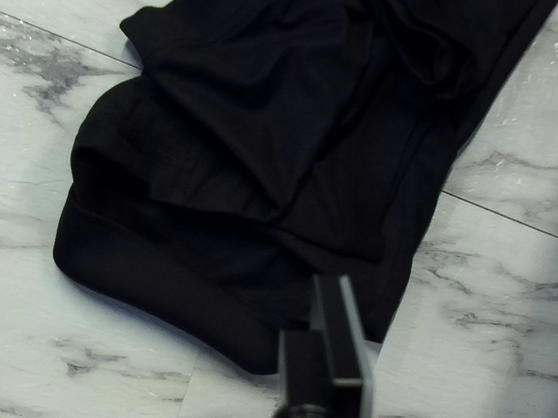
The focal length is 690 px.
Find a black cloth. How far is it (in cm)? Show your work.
Location: (334, 47)
Edge pixels: (147, 7), (449, 167)
Apparent size = sqrt((449 - 147)^2 + (167 - 7)^2) = 342 px
Real size: about 23.6 cm
Depth = focal length * real size / apparent size = 690 * 23.6 / 342 = 47.6 cm
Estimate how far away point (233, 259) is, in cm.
47.0
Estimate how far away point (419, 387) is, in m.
0.536
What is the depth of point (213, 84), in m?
0.440
